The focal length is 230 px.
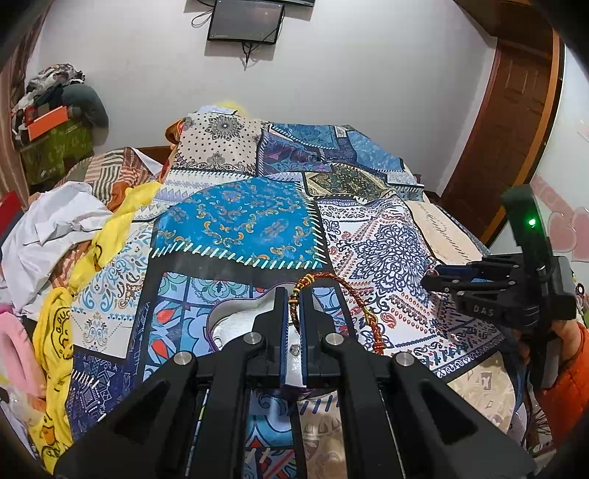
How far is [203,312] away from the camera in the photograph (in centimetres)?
19.8

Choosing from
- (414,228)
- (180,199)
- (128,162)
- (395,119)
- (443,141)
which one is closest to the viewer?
(414,228)

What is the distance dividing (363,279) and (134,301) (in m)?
0.260

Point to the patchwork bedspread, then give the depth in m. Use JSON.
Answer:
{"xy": [235, 217], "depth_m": 0.306}

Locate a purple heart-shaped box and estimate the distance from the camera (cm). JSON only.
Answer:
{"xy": [228, 320], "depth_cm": 17.5}

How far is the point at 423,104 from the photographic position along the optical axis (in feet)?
4.529

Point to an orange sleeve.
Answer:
[567, 372]

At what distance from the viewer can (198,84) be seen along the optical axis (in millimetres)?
1067

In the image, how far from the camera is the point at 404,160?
174.5cm

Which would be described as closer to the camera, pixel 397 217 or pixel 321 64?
pixel 397 217

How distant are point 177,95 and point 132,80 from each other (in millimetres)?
362

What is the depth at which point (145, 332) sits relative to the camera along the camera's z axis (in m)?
0.163

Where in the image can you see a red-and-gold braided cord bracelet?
[359, 298]

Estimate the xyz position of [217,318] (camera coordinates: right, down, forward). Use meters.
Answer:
(-0.064, 0.066, 0.170)

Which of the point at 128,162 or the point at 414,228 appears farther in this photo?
the point at 128,162

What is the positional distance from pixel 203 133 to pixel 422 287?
1.940ft

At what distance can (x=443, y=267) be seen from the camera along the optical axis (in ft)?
0.739

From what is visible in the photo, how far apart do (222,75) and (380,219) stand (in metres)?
1.337

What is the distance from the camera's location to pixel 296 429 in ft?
0.408

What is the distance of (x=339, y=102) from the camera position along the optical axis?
1.327 metres

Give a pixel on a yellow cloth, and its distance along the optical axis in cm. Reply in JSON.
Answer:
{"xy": [110, 228], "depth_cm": 29.8}

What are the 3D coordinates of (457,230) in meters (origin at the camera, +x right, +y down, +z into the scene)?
(0.345, -0.016, 0.392)
